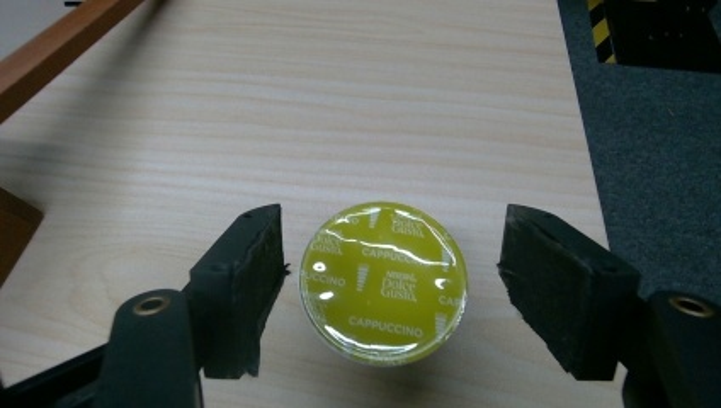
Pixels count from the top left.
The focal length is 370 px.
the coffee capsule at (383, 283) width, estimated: 4.5 cm
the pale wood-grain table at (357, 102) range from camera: 19.9 cm
